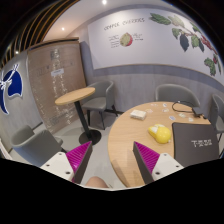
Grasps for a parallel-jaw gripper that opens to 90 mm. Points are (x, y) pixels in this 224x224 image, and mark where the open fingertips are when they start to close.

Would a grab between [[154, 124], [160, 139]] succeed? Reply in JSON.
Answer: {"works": false, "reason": "finger_hits_object"}

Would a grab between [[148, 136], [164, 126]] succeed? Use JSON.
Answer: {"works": true}

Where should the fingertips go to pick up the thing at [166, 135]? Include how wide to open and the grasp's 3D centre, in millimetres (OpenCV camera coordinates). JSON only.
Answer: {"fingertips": [[152, 140], [171, 133]], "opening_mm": 82, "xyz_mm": [173, 87, 255]}

